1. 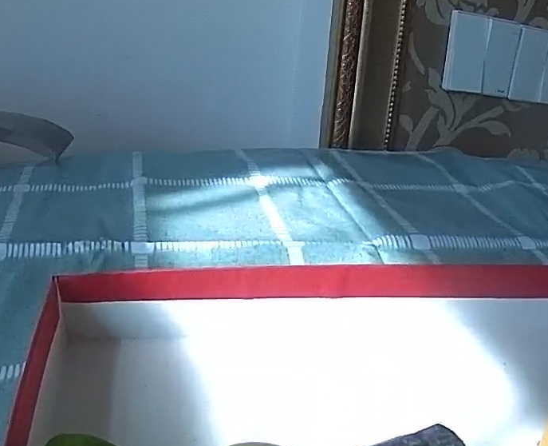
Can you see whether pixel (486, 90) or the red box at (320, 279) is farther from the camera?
pixel (486, 90)
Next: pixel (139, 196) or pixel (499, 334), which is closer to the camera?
pixel (499, 334)
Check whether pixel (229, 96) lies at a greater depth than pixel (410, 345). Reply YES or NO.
YES
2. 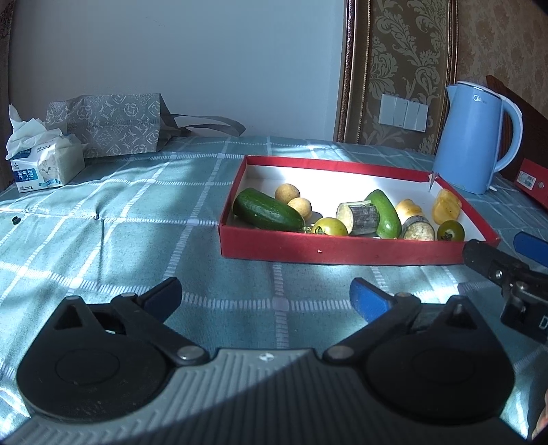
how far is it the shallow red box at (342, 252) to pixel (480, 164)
45 centimeters
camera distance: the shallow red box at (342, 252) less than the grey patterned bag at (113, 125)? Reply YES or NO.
YES
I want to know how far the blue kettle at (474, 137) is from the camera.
37 centimeters
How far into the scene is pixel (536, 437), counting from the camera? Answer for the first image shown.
23 centimeters
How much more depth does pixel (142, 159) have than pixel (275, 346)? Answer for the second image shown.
28 centimeters
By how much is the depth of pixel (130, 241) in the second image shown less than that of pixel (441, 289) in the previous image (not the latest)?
6 centimeters
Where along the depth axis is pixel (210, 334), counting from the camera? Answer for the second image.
15 centimeters
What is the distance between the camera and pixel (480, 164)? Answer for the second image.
39 centimeters
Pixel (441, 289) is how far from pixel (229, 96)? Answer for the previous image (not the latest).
38 centimeters
